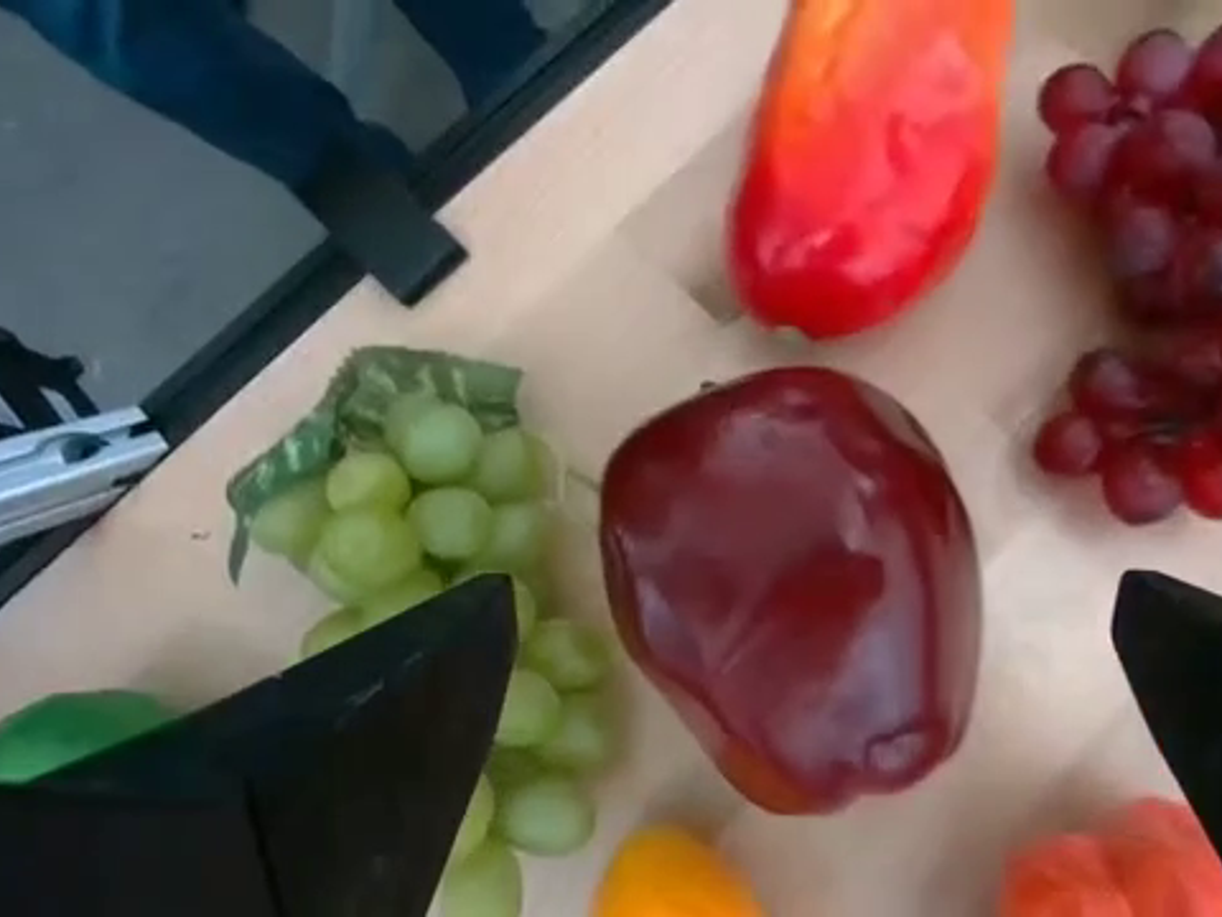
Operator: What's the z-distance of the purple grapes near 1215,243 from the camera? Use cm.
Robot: 17.5 cm.
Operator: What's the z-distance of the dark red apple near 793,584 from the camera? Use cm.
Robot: 15.2 cm.
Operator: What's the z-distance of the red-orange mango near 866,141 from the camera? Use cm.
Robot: 18.3 cm.
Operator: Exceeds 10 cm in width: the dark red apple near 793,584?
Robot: No.
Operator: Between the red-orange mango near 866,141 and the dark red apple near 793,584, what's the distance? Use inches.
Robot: 4.0 in.
